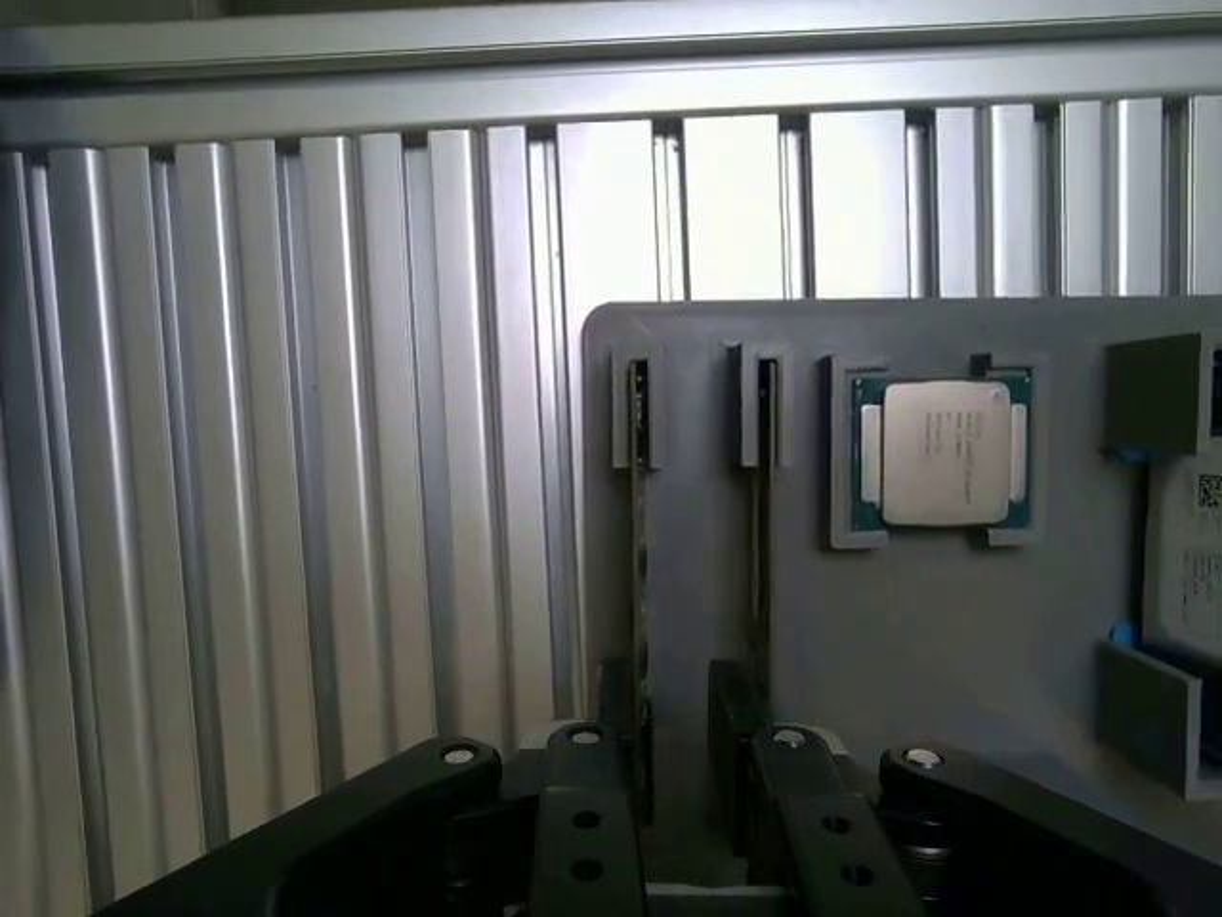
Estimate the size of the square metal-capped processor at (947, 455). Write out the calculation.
Actual size ~ 4.2 cm
Edges: (947, 381), (947, 526)
Size in the image = 526 - 381 = 145 px
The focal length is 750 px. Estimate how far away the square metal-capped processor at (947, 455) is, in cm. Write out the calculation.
Distance from the camera = focal length * actual size / size in the image = 750 * 4.2 / 145 = 21.7 cm
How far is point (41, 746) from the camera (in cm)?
24.6
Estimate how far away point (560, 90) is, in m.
0.23
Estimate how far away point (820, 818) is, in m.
0.09
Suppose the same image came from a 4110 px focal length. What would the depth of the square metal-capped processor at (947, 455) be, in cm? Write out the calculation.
Distance from the camera = focal length * actual size / size in the image = 4110 * 4.2 / 145 = 119.0 cm
